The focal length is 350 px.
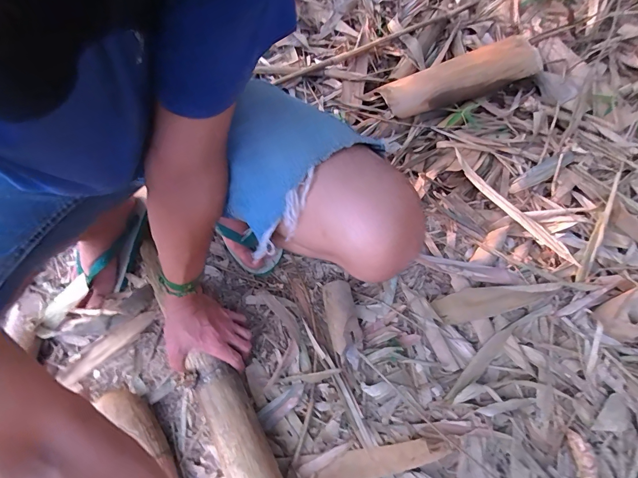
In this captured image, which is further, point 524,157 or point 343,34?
point 343,34

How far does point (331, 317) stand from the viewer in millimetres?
592

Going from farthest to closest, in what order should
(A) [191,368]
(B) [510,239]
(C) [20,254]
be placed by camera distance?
1. (B) [510,239]
2. (A) [191,368]
3. (C) [20,254]

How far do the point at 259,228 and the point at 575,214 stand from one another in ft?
2.082

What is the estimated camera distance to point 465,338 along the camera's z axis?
0.620 metres

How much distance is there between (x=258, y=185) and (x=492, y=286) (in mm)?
485

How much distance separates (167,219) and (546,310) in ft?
2.061

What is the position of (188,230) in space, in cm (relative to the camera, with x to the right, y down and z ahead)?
(-15.1, -1.0, 40.5)

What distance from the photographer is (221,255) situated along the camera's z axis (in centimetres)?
67.0

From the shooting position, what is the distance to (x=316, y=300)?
2.108ft

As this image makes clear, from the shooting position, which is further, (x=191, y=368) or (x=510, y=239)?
(x=510, y=239)

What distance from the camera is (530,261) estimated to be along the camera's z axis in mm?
671

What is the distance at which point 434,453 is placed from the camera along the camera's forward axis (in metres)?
0.499

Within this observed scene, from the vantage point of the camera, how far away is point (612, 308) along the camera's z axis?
0.585 meters

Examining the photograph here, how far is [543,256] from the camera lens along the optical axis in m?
0.677

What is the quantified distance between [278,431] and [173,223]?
1.153 ft

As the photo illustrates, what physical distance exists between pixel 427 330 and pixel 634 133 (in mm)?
693

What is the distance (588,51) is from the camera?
94.4cm

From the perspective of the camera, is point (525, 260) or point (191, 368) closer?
point (191, 368)

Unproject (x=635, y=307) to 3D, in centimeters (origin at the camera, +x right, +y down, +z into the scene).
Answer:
(52.6, 11.3, 58.1)

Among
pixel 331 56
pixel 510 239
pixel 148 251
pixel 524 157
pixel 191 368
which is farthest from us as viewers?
pixel 331 56

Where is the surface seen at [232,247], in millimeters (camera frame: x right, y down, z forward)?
(-165, 16, 665)

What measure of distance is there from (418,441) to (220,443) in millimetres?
285
